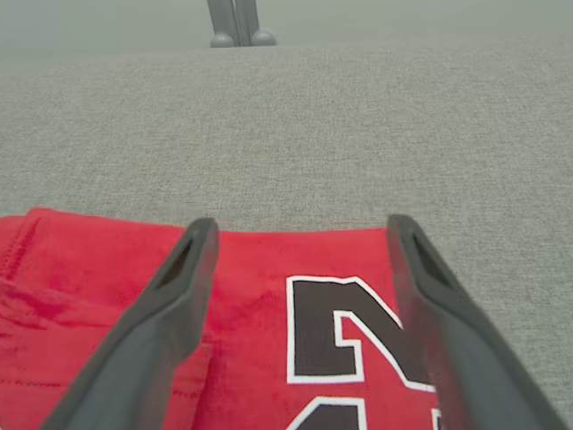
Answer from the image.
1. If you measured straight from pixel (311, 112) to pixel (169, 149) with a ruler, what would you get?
10.4 cm
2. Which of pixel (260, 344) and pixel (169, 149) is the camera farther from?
pixel (169, 149)
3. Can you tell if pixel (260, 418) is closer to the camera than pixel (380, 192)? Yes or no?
yes
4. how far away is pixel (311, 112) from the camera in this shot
31.4 cm
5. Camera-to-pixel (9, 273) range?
22.0 cm
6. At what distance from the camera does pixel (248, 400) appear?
17.8 cm
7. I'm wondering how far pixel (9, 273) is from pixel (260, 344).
13.7 cm
